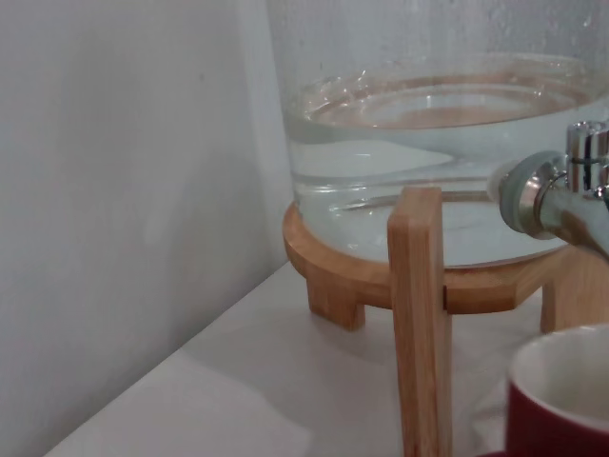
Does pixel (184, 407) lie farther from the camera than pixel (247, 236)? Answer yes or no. no
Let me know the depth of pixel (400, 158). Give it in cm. 22.7 cm
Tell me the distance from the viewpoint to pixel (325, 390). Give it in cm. 32.6 cm
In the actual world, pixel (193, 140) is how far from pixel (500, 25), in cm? 21.4 cm
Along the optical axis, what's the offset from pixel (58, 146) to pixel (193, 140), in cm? 7.9 cm
